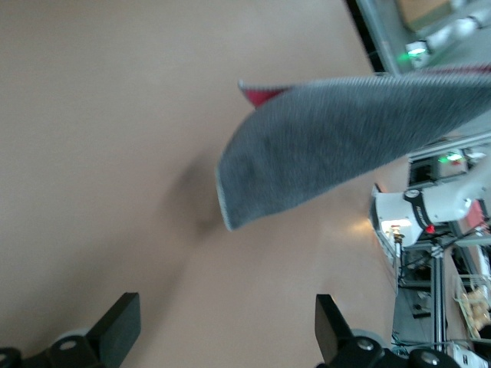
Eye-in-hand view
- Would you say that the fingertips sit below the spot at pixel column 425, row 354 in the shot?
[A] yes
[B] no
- B
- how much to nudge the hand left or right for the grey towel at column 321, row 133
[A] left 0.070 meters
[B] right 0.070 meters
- B
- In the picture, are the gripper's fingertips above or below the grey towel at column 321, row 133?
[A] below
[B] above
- A
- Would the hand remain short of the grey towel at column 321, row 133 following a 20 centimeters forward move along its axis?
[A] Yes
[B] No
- B
